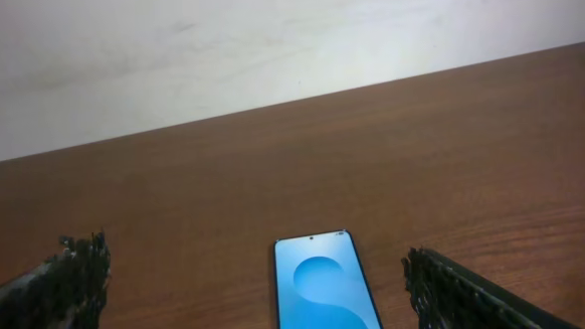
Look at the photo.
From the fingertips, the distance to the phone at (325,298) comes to 20 cm.
